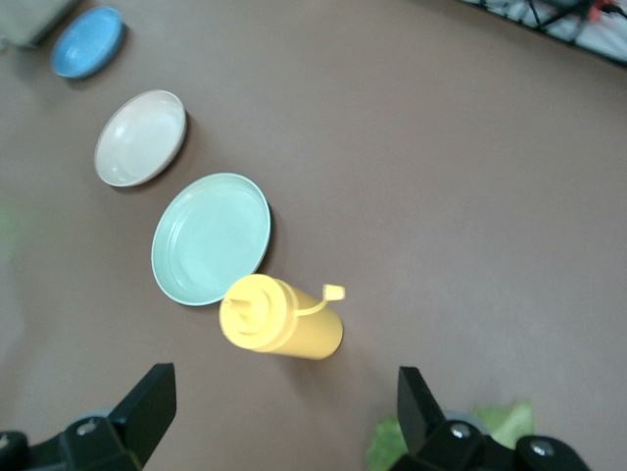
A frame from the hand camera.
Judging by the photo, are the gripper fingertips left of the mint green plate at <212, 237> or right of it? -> right
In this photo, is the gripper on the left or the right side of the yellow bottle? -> right
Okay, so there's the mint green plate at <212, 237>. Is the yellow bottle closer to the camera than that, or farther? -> closer
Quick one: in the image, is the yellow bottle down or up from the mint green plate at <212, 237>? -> down
